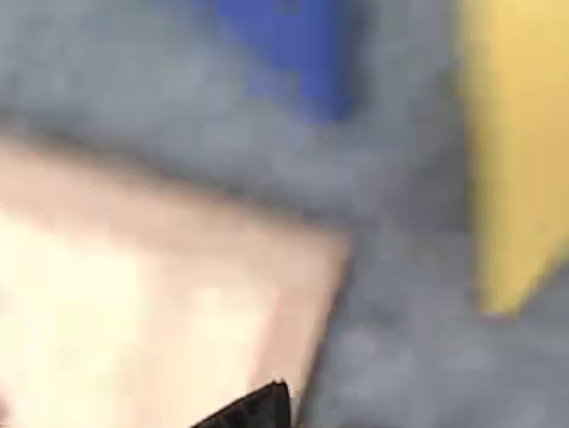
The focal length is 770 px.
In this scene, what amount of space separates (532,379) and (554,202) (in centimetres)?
4.1

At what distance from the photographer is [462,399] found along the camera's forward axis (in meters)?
0.16

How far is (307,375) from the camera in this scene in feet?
0.51

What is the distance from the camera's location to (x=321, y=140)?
14.5 centimetres

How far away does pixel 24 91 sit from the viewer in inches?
5.79

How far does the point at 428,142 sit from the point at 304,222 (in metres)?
0.03

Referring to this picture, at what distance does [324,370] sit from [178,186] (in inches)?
1.88

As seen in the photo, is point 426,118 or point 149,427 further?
point 149,427

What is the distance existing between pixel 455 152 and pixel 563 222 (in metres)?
0.02

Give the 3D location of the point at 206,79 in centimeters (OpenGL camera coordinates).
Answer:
(-1.4, 2.4, -14.3)

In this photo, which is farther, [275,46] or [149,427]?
[149,427]

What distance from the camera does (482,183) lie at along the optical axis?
0.466 feet

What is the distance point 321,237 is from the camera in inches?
5.82

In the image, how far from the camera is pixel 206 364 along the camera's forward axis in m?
0.16

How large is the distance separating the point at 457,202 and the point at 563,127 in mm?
24

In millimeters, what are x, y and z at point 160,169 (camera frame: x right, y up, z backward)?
(-23, 8, -149)

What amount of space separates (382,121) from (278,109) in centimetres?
1.9

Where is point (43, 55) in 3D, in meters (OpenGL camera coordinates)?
(-0.043, 0.028, -0.145)

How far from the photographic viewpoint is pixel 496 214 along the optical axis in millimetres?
139

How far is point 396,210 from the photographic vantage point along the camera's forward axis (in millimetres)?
147
